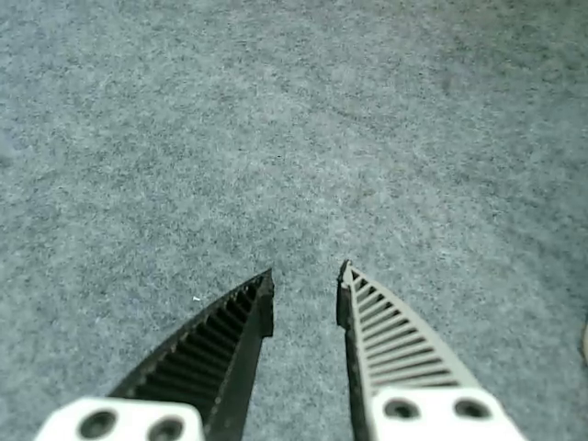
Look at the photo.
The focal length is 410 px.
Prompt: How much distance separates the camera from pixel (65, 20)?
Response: 10.0 inches.

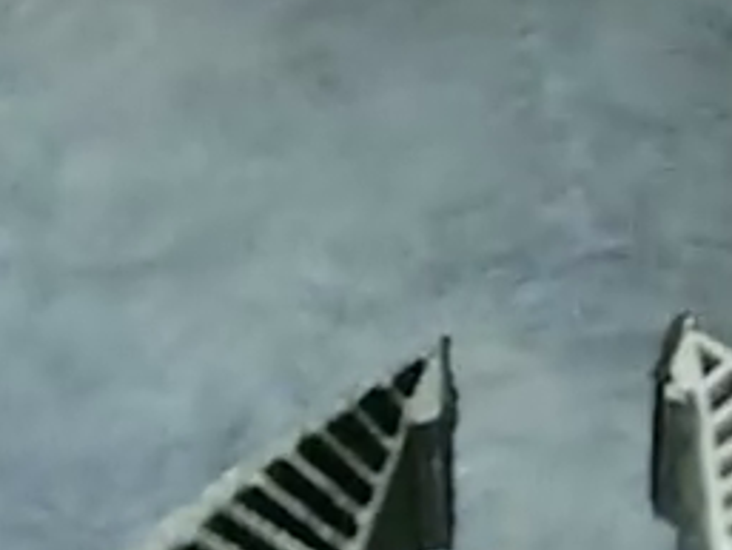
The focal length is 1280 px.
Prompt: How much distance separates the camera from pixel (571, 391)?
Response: 9.1 inches.

